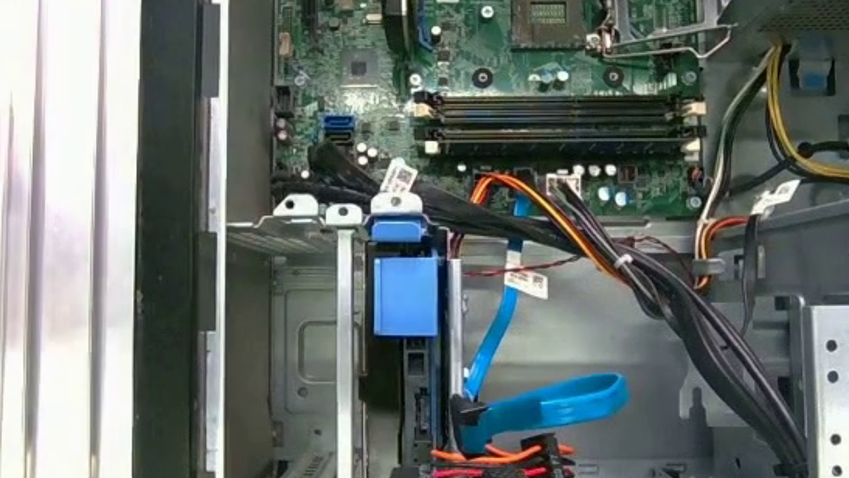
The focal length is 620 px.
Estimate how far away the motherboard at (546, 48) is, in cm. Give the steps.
Physical size ≈ 23.3 cm
Edge pixels: (277, 48), (696, 48)
Apparent size = 696 - 277 = 419 px
Distance = focal length × physical size / apparent size = 620 × 23.3 / 419 = 34.5 cm
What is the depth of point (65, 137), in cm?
37.7
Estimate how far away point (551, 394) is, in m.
0.221
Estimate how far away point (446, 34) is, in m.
0.356
